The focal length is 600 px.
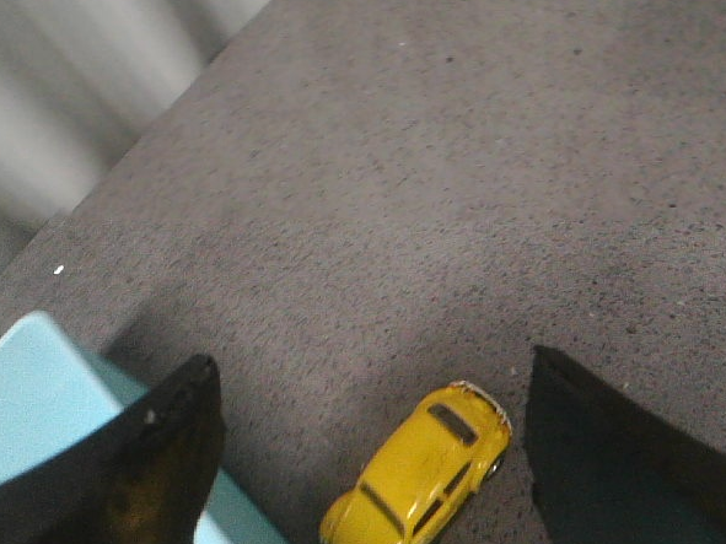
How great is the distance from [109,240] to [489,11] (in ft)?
1.07

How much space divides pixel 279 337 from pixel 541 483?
0.901 feet

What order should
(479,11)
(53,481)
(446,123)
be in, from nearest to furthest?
(53,481) → (446,123) → (479,11)

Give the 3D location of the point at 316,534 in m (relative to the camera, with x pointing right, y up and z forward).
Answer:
(-0.023, -0.132, 0.313)

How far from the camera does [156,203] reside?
1.482ft

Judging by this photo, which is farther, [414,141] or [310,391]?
[414,141]

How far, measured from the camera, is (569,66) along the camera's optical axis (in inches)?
15.83

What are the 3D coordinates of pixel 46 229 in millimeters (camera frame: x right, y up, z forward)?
(-245, 33, 473)

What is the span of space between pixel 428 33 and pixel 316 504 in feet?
1.11

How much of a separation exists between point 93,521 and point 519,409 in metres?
0.27

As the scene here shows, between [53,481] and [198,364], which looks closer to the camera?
[53,481]

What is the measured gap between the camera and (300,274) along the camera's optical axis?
386mm

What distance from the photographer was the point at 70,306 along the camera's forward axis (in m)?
0.43

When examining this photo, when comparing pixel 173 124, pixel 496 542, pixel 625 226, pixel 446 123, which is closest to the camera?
pixel 496 542

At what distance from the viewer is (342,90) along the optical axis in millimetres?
451

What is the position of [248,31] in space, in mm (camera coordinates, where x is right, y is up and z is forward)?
(-98, 206, 516)

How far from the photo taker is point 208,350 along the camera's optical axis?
379 millimetres

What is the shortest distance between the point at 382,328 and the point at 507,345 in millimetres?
72

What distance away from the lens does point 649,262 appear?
326 millimetres

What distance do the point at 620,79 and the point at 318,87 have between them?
213mm

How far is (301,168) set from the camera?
42.7 centimetres

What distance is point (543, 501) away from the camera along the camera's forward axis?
0.351ft
